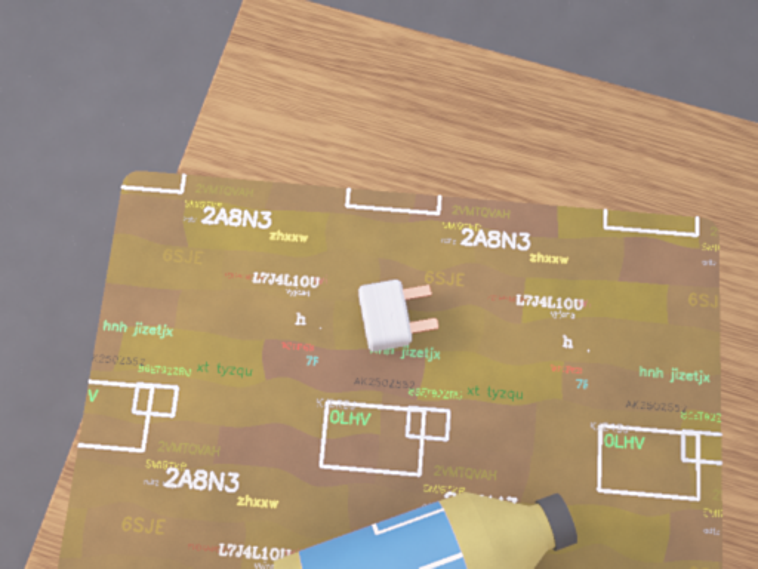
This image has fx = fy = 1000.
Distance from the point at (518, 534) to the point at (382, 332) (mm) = 146 mm
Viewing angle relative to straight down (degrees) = 16°
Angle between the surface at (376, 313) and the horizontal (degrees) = 0°
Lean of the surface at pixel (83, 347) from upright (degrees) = 90°
